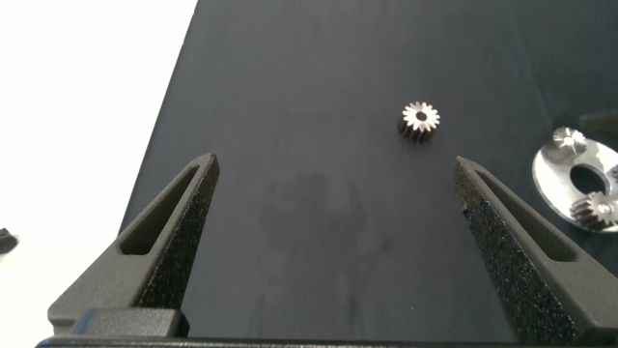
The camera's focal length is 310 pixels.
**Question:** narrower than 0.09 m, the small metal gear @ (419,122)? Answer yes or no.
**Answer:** Yes

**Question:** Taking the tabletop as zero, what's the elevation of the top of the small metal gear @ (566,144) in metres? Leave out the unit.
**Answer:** 0.039

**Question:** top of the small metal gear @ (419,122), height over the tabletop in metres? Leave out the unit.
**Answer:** 0.034

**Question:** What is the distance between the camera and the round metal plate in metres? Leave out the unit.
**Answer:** 0.413

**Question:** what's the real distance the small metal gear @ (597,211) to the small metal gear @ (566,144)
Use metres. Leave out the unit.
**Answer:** 0.094

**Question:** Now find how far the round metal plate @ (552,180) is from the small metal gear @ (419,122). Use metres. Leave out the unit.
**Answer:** 0.192

